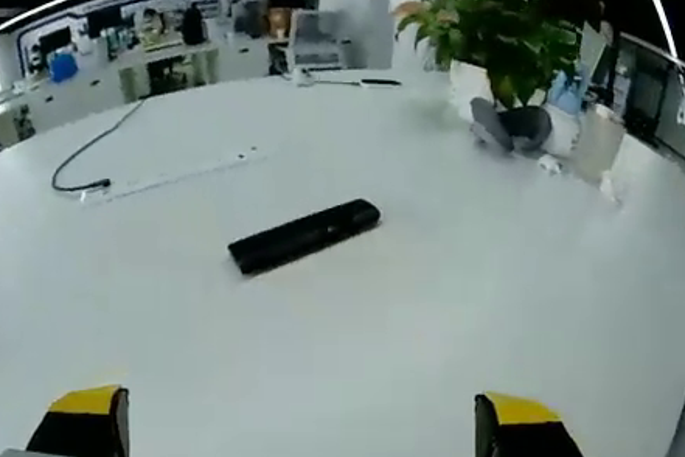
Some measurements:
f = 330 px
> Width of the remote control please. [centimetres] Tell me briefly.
Approximately 3.7 cm.
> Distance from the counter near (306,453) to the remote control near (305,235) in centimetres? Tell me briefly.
It's about 18.7 cm.
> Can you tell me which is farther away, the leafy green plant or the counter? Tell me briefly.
The leafy green plant, it's more distant.
